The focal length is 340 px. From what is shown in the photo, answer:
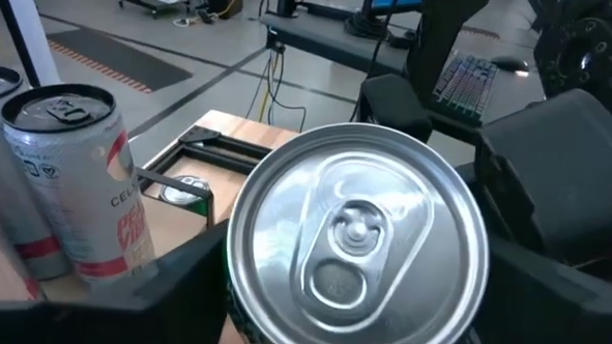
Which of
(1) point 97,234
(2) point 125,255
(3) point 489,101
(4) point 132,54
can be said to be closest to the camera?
(1) point 97,234

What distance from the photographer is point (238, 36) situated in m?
3.560

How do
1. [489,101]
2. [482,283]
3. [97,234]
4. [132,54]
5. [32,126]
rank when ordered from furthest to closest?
[132,54] → [489,101] → [97,234] → [32,126] → [482,283]

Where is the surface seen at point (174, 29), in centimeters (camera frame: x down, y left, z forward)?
(-146.2, 135.1, 346.4)

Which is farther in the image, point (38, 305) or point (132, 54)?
point (132, 54)

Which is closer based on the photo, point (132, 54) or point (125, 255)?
point (125, 255)

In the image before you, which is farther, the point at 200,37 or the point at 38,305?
the point at 200,37

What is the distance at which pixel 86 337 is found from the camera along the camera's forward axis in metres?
0.043

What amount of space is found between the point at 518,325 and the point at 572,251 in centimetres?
3.3

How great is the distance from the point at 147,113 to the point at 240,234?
8.011 feet

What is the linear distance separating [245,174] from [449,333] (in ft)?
1.896

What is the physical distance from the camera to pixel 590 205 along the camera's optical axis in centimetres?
8.8

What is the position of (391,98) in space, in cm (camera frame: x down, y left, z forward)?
(-3.7, -4.3, 16.8)

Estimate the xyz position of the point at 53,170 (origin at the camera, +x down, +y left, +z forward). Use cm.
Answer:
(-0.1, 13.8, 18.4)

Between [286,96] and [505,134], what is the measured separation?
2618 mm

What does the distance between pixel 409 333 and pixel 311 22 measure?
39.27 inches

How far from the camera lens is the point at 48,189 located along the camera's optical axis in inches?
7.57

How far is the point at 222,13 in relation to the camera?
386.7 cm

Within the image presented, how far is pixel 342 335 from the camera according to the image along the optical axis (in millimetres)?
71

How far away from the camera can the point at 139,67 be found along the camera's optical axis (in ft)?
8.940

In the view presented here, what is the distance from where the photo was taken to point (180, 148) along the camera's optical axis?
0.643m

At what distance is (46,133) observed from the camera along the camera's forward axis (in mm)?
174

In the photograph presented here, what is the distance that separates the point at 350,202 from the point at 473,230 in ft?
0.096
